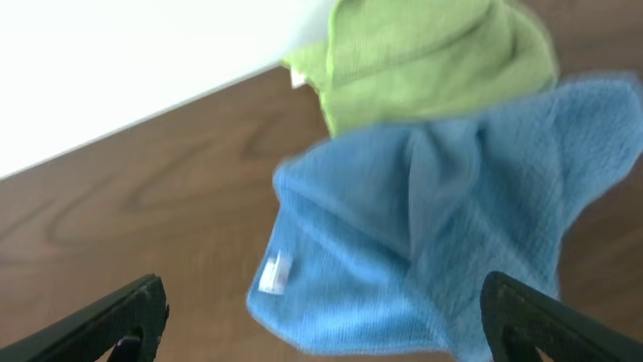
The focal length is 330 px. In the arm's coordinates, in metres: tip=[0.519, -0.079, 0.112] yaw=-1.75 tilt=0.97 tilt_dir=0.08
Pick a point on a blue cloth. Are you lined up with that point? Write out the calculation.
Blue cloth: at (427, 204)
Where the gripper would land if lowered straight down: (386, 326)
Error right in the image ≈ 0.033 m
Error up in the image ≈ 0.051 m
Image right, in the arm's axes = (cos(yaw), sin(yaw)) = (cos(-1.75), sin(-1.75)) = (-0.178, -0.984)
Image up, in the arm's axes = (-sin(yaw), cos(yaw)) = (0.984, -0.178)
Move = error right × image right + error up × image up = 0.033 × (-0.178, -0.984) + 0.051 × (0.984, -0.178) = (0.044, -0.042) m
Target = tip + move = (0.519, -0.079) + (0.044, -0.042) = (0.563, -0.121) m
Distance to move = √(0.044² + (-0.042)²) = 0.061 m
Lined up (within 0.02 m)? 0.061 ≥ 0.02, so no
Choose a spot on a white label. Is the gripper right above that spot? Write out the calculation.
White label: at (273, 280)
Where the gripper would land if lowered straight down: (386, 326)
Error right in the image ≈ -0.071 m
Error up in the image ≈ 0.029 m
Image right, in the arm's axes = (cos(yaw), sin(yaw)) = (cos(-1.75), sin(-1.75)) = (-0.178, -0.984)
Image up, in the arm's axes = (-sin(yaw), cos(yaw)) = (0.984, -0.178)
Move = error right × image right + error up × image up = -0.071 × (-0.178, -0.984) + 0.029 × (0.984, -0.178) = (0.041, 0.065) m
Target = tip + move = (0.519, -0.079) + (0.041, 0.065) = (0.560, -0.014) m
Distance to move = √(0.041² + 0.065²) = 0.077 m
Lined up (within 0.02 m)? 0.077 ≥ 0.02, so no
